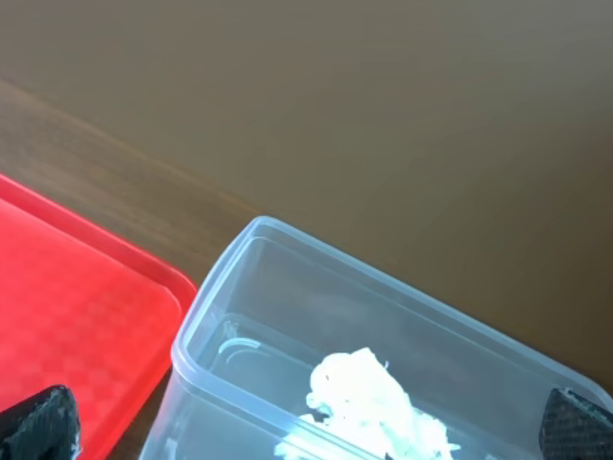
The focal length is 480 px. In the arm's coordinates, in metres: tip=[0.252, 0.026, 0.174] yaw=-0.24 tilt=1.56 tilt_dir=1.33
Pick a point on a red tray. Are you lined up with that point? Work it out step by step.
Red tray: at (5, 302)
Where the gripper would land if lowered straight down: below the picture
Offset right in the picture ≈ -0.134 m
Offset up in the picture ≈ 0.192 m
Picture right, in the arm's axes = (cos(yaw), sin(yaw)) = (cos(-0.24), sin(-0.24)) = (0.971, -0.238)
Picture up, in the arm's axes = (-sin(yaw), cos(yaw)) = (0.238, 0.971)
Move = offset right · picture right + offset up · picture up = -0.134 · (0.971, -0.238) + 0.192 · (0.238, 0.971) = (-0.084, 0.218) m
New position = tip + move = (0.252, 0.026) + (-0.084, 0.218) = (0.168, 0.244) m
Distance to move = √((-0.084)² + 0.218²) = 0.234 m
Lined up (within 0.02 m)? 0.234 ≥ 0.02, so no
